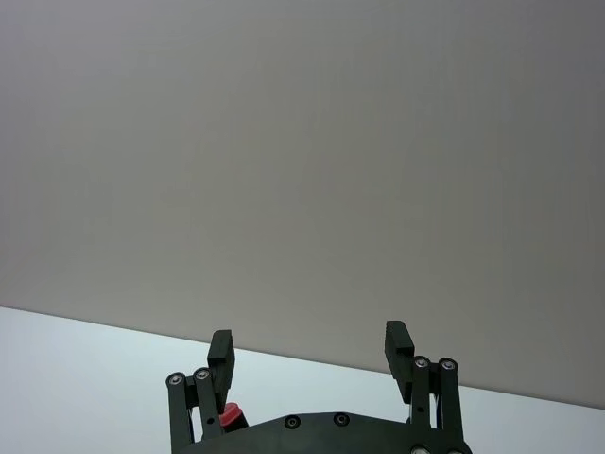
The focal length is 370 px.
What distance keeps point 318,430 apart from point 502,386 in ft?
1.439

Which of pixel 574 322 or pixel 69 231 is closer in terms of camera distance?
pixel 574 322

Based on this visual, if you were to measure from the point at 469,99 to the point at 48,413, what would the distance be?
0.620m

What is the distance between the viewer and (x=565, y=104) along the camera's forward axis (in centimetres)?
32.8

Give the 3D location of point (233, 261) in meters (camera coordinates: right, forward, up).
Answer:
(-0.100, 0.523, -0.048)

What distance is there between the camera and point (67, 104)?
478mm

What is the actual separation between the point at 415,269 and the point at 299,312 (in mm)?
173

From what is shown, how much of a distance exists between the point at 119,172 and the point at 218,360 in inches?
17.74

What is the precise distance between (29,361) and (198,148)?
1.406 feet

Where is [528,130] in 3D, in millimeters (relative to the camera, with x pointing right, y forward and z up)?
(210, 344, 91)

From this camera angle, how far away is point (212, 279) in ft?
1.792

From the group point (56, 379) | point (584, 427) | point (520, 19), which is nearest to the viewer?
point (520, 19)

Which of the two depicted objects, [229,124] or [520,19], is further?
[229,124]

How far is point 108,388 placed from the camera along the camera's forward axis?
50.6 cm

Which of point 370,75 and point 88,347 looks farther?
point 88,347

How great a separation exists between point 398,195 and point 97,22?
39.0cm

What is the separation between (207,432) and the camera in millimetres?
111

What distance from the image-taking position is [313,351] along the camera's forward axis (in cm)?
52.4

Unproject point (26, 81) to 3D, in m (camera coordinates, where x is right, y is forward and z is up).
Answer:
(-0.362, 0.480, 0.189)

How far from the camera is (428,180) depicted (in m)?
0.393

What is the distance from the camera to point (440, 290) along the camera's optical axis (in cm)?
42.6

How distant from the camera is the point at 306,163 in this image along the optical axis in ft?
1.434

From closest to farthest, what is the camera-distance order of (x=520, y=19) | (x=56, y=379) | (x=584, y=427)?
1. (x=520, y=19)
2. (x=584, y=427)
3. (x=56, y=379)
